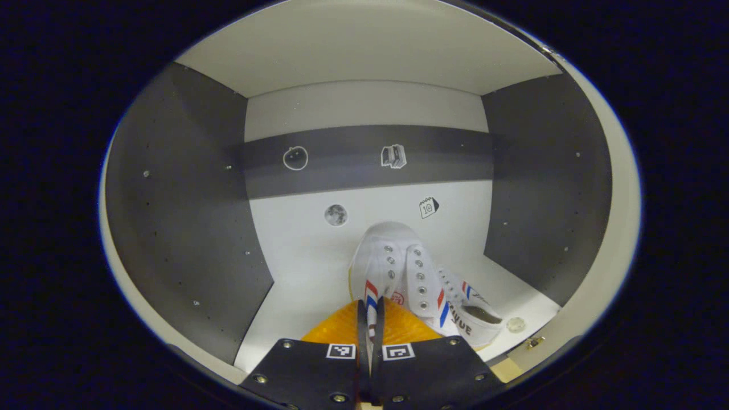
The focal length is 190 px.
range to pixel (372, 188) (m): 0.343
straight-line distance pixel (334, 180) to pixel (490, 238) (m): 0.425
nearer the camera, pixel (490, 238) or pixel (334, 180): pixel (334, 180)
